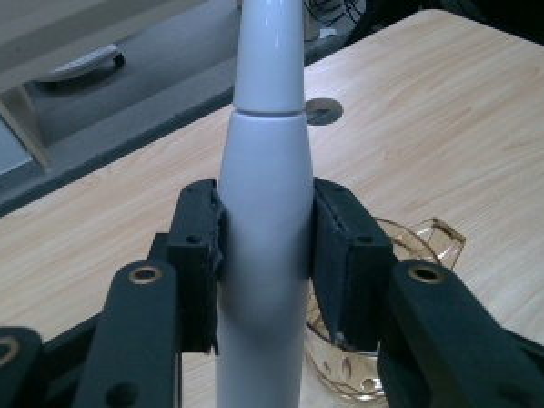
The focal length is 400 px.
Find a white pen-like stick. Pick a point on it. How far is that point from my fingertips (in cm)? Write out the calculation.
Where the fingertips would meet: pixel (255, 215), depth ≈ 11.4 cm
White pen-like stick: pixel (266, 175), depth ≈ 8.7 cm
Forward = object depth − fingertip depth = 8.7 − 11.4 = -2.7 cm
Right of the fingertips ≈ 0.0 cm
Down from the fingertips ≈ -1.1 cm
Distance = √(forward² + right² + down²) = √((-2.7)² + 0.0² + (-1.1)²) = 2.9 cm
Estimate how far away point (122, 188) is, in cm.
42.9
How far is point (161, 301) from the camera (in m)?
0.064
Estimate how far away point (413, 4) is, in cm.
129.1
